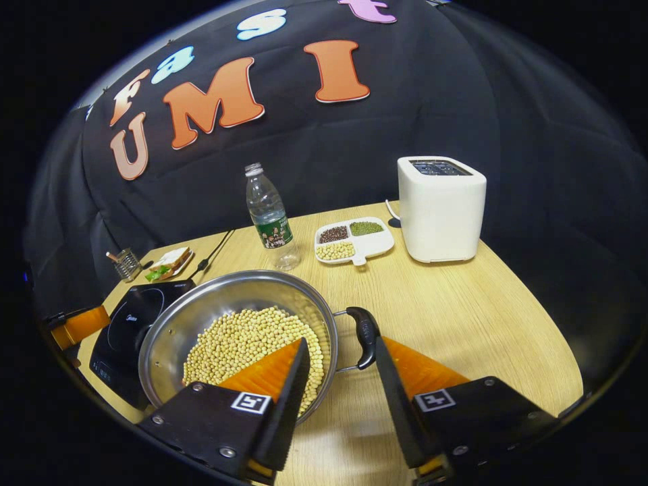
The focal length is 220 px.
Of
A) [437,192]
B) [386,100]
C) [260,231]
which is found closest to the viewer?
[437,192]

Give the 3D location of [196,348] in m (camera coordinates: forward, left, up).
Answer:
(0.232, 0.184, -0.166)

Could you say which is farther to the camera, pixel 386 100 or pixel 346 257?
pixel 386 100

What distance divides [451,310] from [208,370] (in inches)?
12.81

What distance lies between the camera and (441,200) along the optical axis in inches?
10.06

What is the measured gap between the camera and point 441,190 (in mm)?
247

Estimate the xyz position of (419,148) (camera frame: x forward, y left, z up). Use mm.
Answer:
(548, -282, 329)

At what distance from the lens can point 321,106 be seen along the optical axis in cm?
50.2

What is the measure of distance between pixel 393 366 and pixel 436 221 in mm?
243

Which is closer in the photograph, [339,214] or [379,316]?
[379,316]

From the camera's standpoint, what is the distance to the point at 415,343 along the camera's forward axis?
0.669 feet

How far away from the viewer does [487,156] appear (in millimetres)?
506

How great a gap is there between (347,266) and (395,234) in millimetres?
139

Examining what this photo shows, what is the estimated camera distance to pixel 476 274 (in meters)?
0.270

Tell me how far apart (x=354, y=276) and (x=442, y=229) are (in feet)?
0.528

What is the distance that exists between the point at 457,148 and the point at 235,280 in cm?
71.4

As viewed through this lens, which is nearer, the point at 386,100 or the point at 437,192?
the point at 437,192

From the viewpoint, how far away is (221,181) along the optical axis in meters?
0.632

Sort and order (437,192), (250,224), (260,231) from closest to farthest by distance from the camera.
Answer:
(437,192)
(260,231)
(250,224)

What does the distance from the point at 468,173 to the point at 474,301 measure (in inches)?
8.56

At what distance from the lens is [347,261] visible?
37.5 cm

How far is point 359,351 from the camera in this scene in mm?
215

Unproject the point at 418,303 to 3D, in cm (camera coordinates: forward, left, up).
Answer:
(25.7, -12.6, -9.1)
